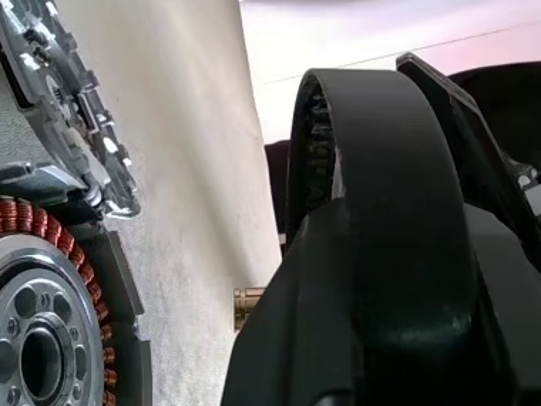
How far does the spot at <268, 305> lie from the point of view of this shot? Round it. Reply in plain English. Close to 0.07 meters.
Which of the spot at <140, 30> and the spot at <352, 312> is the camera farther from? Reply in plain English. The farther one is the spot at <140, 30>.
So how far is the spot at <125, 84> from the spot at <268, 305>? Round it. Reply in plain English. It comes to 0.23 meters.
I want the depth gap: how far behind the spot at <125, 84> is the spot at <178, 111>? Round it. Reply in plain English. It's 0.08 meters deeper.
